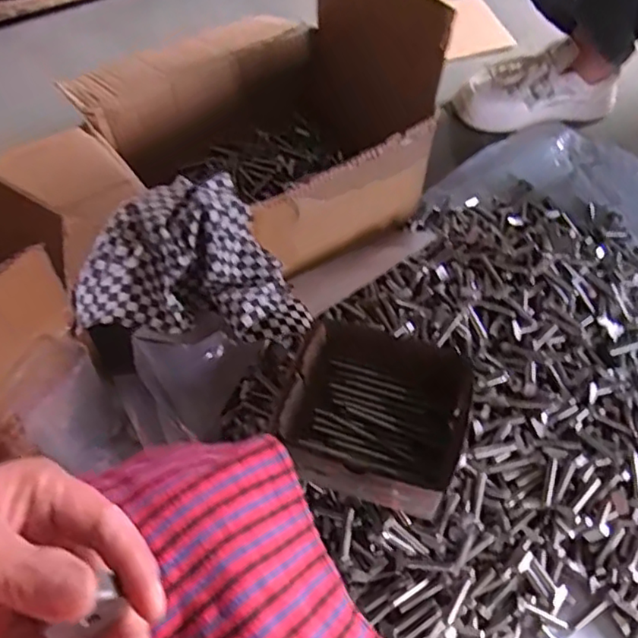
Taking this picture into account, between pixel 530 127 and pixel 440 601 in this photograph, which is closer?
pixel 440 601

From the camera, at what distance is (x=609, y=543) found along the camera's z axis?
59.6 centimetres

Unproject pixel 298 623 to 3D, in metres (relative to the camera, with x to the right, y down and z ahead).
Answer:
(-0.009, 0.130, 0.260)

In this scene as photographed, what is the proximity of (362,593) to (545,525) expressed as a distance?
191mm

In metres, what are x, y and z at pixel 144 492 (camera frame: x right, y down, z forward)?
(-0.081, 0.080, 0.282)

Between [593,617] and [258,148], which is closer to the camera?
[593,617]

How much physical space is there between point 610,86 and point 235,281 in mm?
694

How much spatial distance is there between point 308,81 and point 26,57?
0.622m

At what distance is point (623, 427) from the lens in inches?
24.35

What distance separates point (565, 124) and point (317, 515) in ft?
2.449

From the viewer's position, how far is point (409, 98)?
698 millimetres

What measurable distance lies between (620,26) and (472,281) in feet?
1.425

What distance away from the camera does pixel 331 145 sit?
0.854m

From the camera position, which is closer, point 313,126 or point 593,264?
point 593,264

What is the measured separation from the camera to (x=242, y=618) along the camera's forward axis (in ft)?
0.830

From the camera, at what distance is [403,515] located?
558 mm

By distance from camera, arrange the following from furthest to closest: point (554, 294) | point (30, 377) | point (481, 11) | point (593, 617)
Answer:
point (481, 11)
point (554, 294)
point (593, 617)
point (30, 377)

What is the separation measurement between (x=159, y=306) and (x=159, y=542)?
349mm

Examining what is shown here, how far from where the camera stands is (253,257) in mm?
605

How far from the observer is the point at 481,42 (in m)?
1.161

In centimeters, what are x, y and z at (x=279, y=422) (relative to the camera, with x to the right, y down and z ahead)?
(-3.3, 8.7, 50.7)

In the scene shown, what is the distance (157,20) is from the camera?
46.48 inches

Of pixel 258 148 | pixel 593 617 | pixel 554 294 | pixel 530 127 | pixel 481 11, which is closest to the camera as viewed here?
pixel 593 617
